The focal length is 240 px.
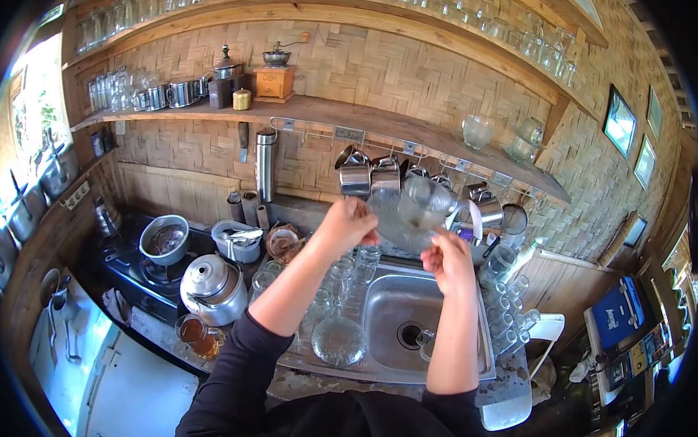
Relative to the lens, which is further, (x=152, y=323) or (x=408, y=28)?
(x=152, y=323)

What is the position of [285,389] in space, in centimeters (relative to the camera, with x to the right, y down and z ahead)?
(-14.7, 39.7, 43.2)

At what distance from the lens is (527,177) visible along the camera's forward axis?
51.8 cm

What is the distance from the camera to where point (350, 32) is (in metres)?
0.514

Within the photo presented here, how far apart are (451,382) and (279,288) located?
0.310 meters

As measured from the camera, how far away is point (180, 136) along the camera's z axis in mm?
706

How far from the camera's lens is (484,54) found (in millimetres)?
469

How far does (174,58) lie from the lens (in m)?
0.523

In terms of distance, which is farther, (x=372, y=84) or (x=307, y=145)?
(x=307, y=145)

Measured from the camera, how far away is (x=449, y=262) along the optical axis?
1.054 feet

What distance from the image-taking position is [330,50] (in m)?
0.540

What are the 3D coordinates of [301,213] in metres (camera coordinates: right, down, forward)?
(-0.148, -0.017, 0.736)

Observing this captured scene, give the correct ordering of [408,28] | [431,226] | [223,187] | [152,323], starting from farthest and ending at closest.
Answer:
1. [223,187]
2. [152,323]
3. [408,28]
4. [431,226]

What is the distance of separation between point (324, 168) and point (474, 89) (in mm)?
541

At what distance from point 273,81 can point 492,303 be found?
973mm

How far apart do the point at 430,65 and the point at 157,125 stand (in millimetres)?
1022

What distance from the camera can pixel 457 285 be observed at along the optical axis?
30.9 centimetres

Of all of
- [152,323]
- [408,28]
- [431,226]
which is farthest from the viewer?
[152,323]

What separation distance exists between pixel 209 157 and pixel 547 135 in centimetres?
121.5

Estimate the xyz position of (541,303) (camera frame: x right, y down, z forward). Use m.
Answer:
(1.072, 0.470, 0.923)

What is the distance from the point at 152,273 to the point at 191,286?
0.316m

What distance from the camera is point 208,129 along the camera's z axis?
684 millimetres

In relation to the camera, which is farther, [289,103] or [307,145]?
[307,145]
